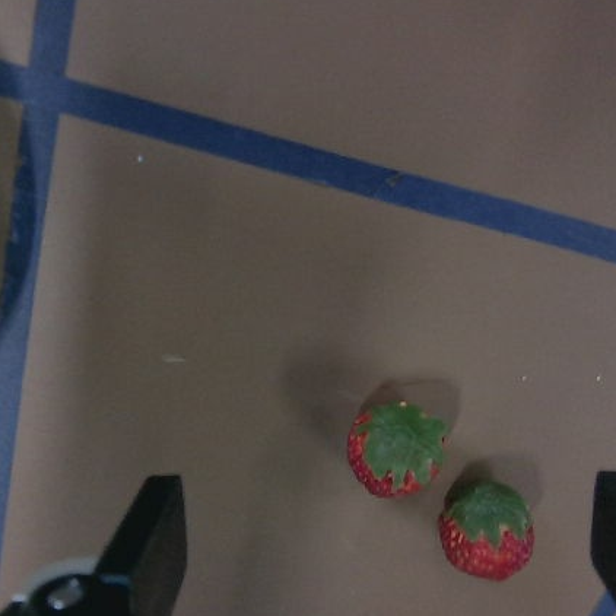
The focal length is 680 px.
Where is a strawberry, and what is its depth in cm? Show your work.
Position in the image: (486, 523)
Endpoints: (479, 484), (493, 578)
Apparent size = √((493 − 479)² + (578 − 484)²) = 95 px
True size ≈ 3.1 cm
Distance from the camera = focal length × true size ÷ apparent size = 680 × 3.1 ÷ 95 = 22.2 cm
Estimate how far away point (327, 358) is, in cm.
22.3
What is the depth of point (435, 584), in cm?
26.7
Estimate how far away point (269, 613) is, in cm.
26.9
